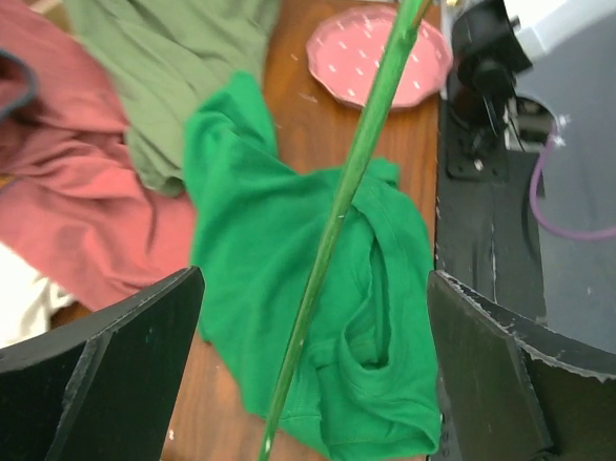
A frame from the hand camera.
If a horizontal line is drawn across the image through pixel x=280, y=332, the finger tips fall above it.
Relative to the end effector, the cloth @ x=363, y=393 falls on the right.
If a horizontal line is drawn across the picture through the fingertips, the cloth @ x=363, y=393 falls below it.
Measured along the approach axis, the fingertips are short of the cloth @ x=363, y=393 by 34mm.
